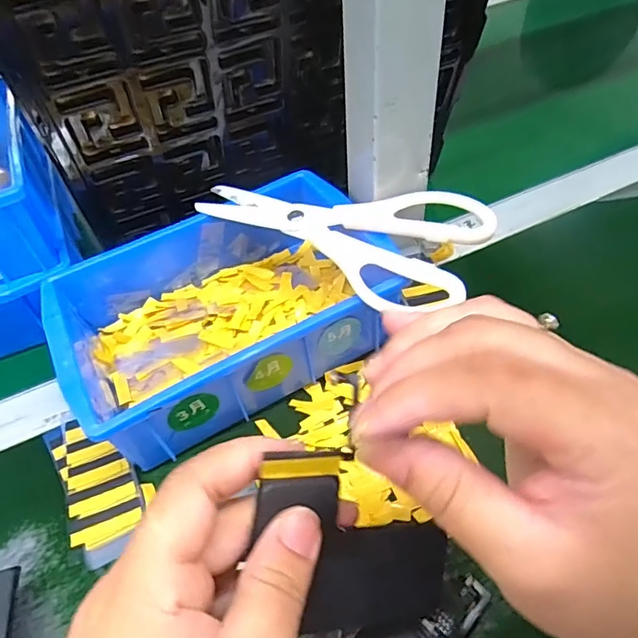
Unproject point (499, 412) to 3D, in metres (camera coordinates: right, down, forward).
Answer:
(0.045, 0.023, 0.125)

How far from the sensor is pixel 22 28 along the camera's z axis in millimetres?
239

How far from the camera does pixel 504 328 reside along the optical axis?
15.0 cm

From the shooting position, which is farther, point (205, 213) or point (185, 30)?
point (205, 213)

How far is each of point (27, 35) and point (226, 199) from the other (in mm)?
141

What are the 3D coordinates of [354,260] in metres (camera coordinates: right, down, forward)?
(0.021, -0.034, 0.295)

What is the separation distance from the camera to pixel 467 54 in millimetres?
366

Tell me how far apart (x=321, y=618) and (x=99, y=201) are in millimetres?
288

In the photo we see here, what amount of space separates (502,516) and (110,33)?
0.902 feet

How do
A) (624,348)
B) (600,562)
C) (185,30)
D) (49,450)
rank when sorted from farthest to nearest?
1. (624,348)
2. (49,450)
3. (185,30)
4. (600,562)

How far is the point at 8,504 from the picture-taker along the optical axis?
292mm

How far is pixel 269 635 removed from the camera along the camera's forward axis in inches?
5.25

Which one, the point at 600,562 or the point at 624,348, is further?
the point at 624,348

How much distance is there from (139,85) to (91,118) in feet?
0.114

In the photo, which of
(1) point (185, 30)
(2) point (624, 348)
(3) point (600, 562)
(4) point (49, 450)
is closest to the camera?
(3) point (600, 562)

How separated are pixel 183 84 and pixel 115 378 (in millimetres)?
184

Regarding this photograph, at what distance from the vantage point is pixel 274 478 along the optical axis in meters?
0.164

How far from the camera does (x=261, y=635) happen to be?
0.433ft

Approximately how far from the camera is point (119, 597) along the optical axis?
0.426 ft

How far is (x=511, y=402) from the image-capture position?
125mm

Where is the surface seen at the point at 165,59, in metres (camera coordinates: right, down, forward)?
(-0.083, -0.141, 0.278)

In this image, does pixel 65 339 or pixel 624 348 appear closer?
pixel 65 339

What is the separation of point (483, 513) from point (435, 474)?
15mm
